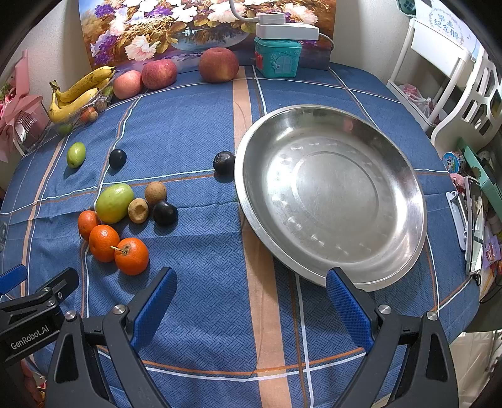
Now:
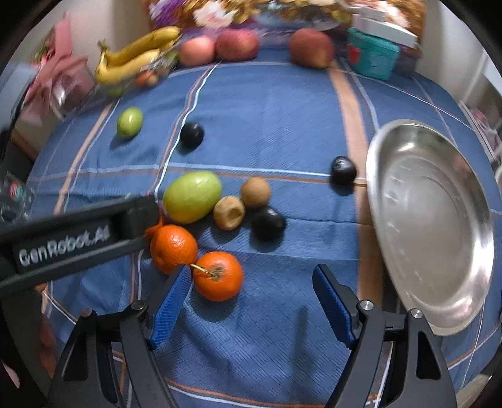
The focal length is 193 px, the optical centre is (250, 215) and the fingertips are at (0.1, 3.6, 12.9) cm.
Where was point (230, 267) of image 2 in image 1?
[135, 245]
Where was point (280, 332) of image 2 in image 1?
[182, 298]
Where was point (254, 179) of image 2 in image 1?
[152, 183]
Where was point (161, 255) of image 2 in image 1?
[94, 245]
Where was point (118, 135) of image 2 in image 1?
[69, 166]
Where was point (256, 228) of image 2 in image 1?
[155, 218]
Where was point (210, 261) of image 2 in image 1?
[123, 243]
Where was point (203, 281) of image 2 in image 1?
[118, 257]
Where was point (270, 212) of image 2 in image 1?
[162, 203]
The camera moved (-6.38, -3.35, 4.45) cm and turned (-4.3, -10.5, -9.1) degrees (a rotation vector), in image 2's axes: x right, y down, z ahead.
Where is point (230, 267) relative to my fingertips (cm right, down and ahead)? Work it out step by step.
Match in image 1: (135, 245)
Lens distortion: too large to triangulate
Depth by eye ~ 12.3 cm
Right of the camera = (x - centre x) * depth / focal length = (230 - 250) * 12.3 / 193 = -1.3 cm
Down from the camera = (y - centre y) * depth / focal length = (267 - 215) * 12.3 / 193 = 3.3 cm
From the fingertips = (right, down, depth) - fingertips = (-1.3, 3.3, 12.3) - (0.1, 3.6, 12.9) = (-1.4, -0.3, -0.6) cm
Is that point where the fingertips would close? yes
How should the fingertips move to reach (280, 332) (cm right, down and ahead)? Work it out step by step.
Match in image 1: (182, 298)
Lens distortion: too large to triangulate
Depth by eye ~ 12.3 cm
Right of the camera ~ 2.2 cm
Down from the camera ~ 8.7 cm
From the fingertips = (right, down, depth) - fingertips = (2.2, 8.7, 12.3) - (0.1, 3.6, 12.9) = (2.1, 5.1, -0.6) cm
Is that point where the fingertips would close? no
